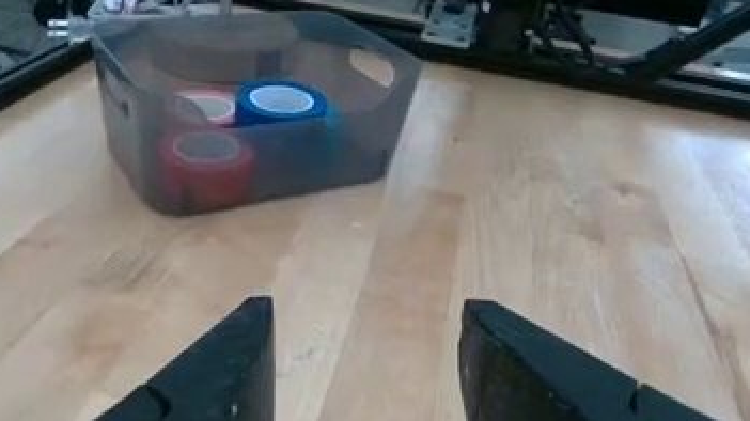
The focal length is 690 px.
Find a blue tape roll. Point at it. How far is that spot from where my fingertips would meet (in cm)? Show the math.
Where the fingertips would meet: pixel (362, 320), depth ≈ 11.0 cm
Blue tape roll: pixel (272, 99), depth ≈ 46.0 cm
Ahead = object depth - fingertip depth = 46.0 - 11.0 = 35.0 cm
Right of the fingertips ≈ -2.7 cm
Down from the fingertips ≈ -8.6 cm
Straight-line distance = √(ahead² + right² + down²) = √(35.0² + (-2.7)² + (-8.6)²) = 36.1 cm
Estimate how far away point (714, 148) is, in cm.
60.2
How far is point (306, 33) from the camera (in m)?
0.597
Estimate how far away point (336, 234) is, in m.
0.423
